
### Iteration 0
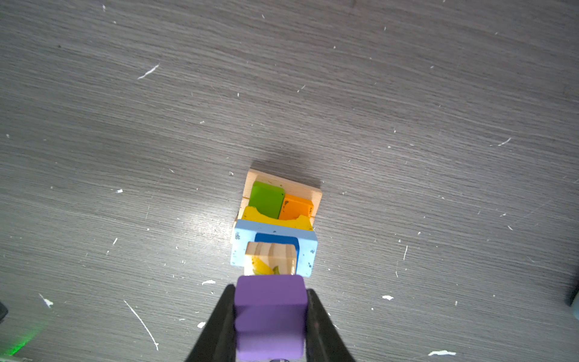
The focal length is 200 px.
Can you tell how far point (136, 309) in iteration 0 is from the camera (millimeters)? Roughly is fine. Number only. 251
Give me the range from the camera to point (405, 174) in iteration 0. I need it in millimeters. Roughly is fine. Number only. 204

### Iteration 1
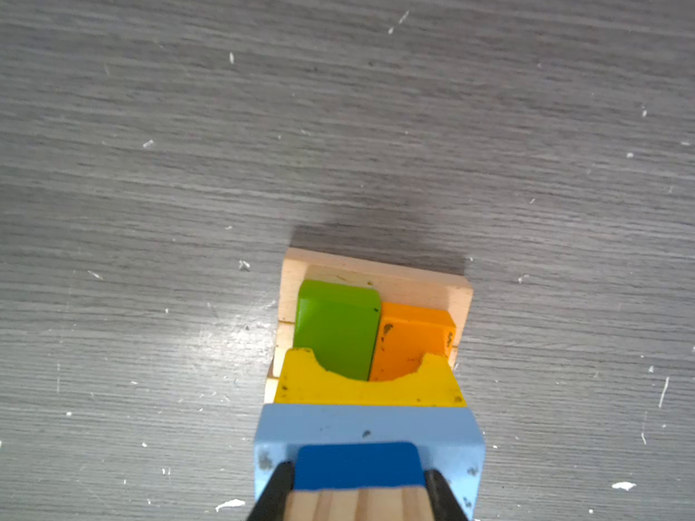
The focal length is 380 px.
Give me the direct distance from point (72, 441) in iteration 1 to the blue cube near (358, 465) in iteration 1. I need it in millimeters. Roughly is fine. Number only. 175
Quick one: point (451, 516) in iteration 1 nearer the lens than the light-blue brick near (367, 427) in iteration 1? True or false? True
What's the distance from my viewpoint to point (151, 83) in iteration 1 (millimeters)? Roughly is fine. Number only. 138
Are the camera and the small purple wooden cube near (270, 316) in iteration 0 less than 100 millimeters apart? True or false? True
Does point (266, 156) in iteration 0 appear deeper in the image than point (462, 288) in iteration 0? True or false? False
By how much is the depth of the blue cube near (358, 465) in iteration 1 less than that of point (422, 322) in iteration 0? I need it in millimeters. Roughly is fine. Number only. 165
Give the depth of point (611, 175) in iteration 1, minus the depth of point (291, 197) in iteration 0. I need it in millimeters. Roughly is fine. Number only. -47
